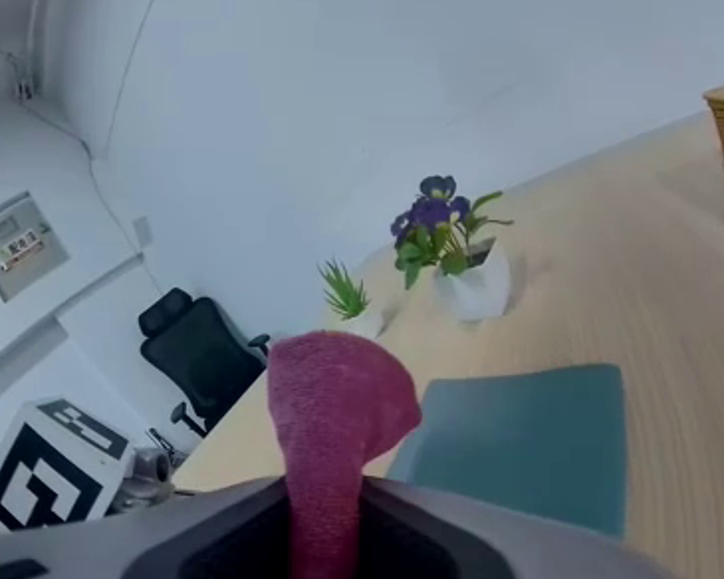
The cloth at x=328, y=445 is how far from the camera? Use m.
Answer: 0.084 m.
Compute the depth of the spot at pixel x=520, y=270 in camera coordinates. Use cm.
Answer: 37.6 cm.
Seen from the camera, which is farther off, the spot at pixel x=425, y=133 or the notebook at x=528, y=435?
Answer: The spot at pixel x=425, y=133.
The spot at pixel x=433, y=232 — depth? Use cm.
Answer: 28.8 cm.
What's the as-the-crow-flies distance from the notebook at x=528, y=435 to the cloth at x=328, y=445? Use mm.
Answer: 151 mm.
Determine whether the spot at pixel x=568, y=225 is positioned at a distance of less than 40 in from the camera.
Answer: Yes.
